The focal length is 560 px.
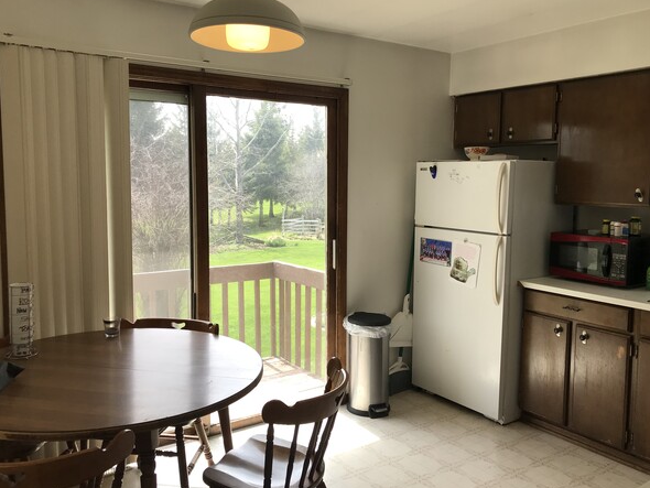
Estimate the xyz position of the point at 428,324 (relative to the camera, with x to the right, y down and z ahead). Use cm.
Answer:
(73, 57, 395)

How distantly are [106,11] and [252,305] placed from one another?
1.86 meters

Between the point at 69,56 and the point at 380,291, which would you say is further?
the point at 380,291

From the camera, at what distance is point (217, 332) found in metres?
2.73

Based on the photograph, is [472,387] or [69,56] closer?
[69,56]

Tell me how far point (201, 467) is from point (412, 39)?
2977mm

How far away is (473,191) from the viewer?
357 cm

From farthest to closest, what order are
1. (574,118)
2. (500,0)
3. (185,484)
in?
(574,118) → (500,0) → (185,484)

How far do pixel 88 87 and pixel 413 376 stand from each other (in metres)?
2.87

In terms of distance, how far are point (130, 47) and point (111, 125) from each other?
415 mm

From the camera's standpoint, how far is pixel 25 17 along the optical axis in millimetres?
2586

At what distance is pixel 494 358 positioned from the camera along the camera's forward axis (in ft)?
11.5

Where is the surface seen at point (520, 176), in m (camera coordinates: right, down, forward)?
(1.19, -0.41, 3.41)

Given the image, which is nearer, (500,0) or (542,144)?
(500,0)

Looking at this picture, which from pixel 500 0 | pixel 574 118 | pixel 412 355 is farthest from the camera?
pixel 412 355

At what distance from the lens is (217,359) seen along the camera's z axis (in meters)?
2.26

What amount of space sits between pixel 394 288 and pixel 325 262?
60 cm

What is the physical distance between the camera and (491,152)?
13.8 feet

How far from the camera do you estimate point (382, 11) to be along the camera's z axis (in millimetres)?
3134

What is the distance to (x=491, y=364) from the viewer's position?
3520 mm

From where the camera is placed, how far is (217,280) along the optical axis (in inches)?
134

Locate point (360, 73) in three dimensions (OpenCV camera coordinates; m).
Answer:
(0.24, -1.15, 3.74)

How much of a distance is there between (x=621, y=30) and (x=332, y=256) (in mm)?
2180
